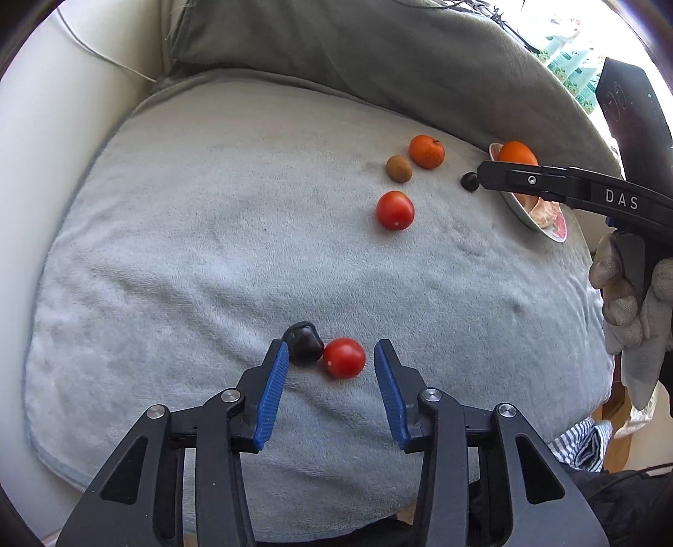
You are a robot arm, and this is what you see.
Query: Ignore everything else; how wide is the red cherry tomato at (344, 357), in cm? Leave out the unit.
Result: 2.5
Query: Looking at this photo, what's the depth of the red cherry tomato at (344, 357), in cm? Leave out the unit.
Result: 14.0
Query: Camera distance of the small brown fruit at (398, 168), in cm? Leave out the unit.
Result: 22.2
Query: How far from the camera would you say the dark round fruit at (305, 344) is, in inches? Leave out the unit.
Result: 5.5
